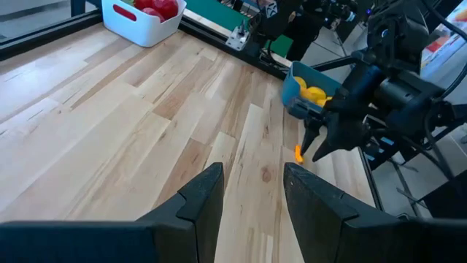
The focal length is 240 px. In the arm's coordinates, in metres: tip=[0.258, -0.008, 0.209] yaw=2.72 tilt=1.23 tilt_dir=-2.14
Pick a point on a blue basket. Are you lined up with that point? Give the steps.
Blue basket: pixel (297, 104)
Where the gripper would land, going straight down: below the image
Gap right in the image ≈ 0.147 m
Gap up in the image ≈ 0.274 m
Image right, in the arm's axes = (cos(yaw), sin(yaw)) = (cos(2.72), sin(2.72)) = (-0.912, 0.409)
Image up, in the arm's axes = (-sin(yaw), cos(yaw)) = (-0.409, -0.912)
Move = gap right * image right + gap up * image up = 0.147 * (-0.912, 0.409) + 0.274 * (-0.409, -0.912) = (-0.246, -0.190) m
Target = tip + move = (0.258, -0.008) + (-0.246, -0.190) = (0.012, -0.198) m
Distance to move = sqrt((-0.246)^2 + (-0.190)^2) = 0.311 m
Lined up (within 0.02 m)? 0.311 >= 0.02, so no
